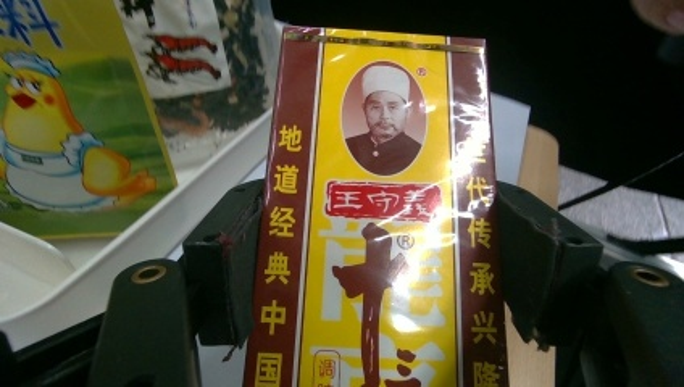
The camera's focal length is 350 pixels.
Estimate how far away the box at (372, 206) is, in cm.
7.9
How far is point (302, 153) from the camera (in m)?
0.08
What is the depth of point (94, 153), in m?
0.15
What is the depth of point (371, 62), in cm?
8.8
